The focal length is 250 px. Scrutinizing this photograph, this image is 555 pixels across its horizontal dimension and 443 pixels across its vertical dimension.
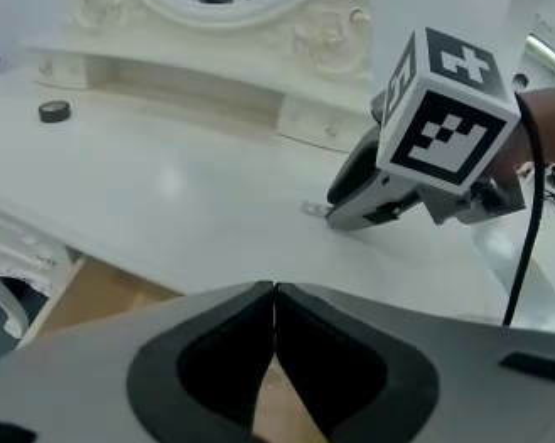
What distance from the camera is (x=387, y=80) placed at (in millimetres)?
455

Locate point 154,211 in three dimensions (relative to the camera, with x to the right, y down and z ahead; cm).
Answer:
(-11.9, -0.6, 23.4)

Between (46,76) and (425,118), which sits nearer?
(425,118)

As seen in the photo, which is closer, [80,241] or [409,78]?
[409,78]

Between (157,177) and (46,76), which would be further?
(46,76)

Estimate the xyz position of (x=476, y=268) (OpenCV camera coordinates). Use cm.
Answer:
(23.6, 6.8, 26.9)

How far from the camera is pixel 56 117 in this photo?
28.4cm

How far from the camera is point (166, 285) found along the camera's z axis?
0.202 meters

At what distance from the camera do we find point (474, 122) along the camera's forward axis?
0.362 ft

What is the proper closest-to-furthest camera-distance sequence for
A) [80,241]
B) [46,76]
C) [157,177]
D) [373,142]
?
[80,241] → [373,142] → [157,177] → [46,76]

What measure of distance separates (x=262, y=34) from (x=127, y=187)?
374mm

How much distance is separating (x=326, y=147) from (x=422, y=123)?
11.85 inches

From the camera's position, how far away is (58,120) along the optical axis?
0.289 meters

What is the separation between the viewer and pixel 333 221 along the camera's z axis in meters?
0.265

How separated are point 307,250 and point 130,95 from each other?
0.446 metres

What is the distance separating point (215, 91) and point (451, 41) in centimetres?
45.0

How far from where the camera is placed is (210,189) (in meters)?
0.276

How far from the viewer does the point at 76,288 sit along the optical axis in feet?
0.735

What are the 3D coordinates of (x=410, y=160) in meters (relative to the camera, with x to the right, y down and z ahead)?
(0.082, -0.034, 0.143)

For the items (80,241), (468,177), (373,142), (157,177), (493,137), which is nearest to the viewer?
(493,137)

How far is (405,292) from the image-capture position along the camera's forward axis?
0.229 metres

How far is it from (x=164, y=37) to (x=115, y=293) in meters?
0.469

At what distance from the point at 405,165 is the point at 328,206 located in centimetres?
15.8
